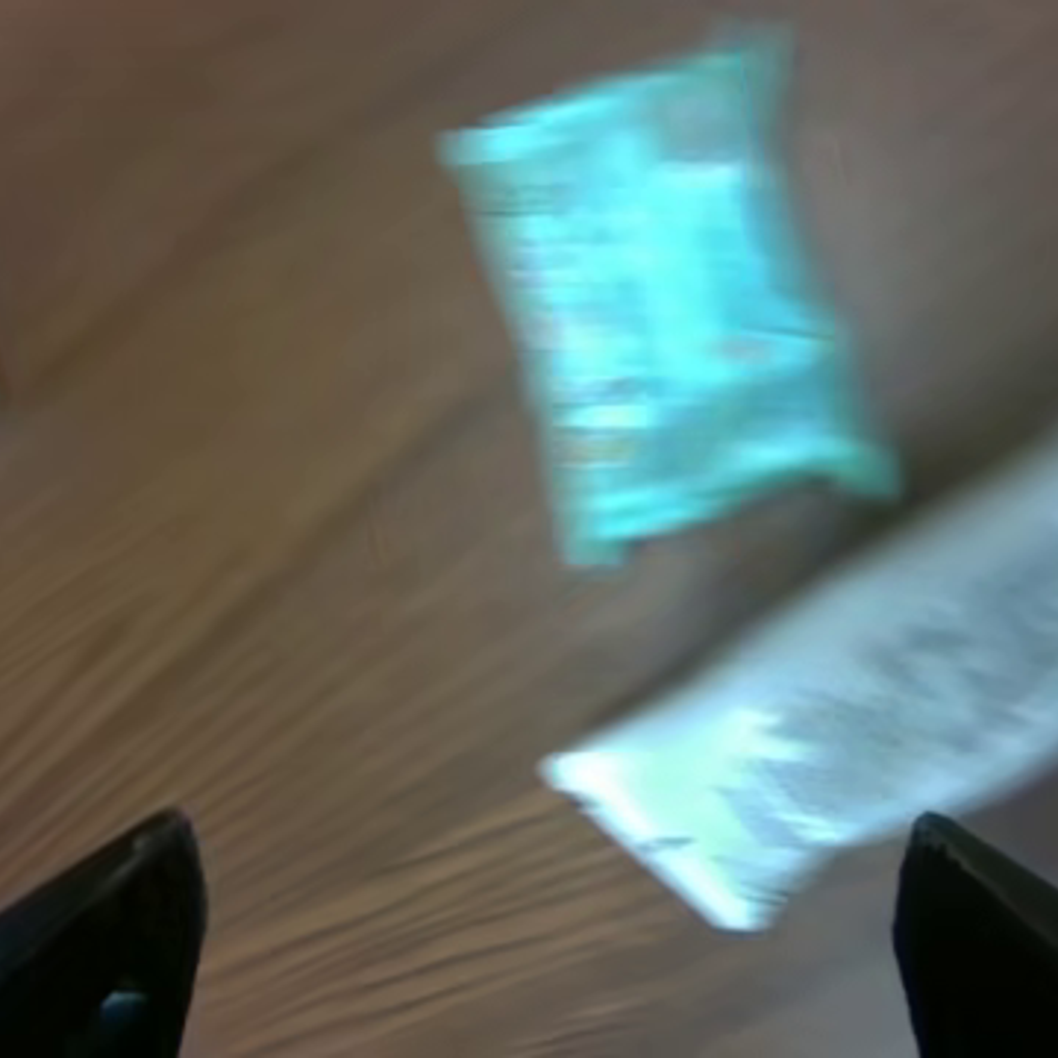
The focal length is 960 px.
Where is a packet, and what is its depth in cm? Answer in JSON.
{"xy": [692, 392], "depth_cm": 27.2}
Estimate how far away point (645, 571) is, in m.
0.28
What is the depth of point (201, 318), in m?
0.32
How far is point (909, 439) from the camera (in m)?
0.26
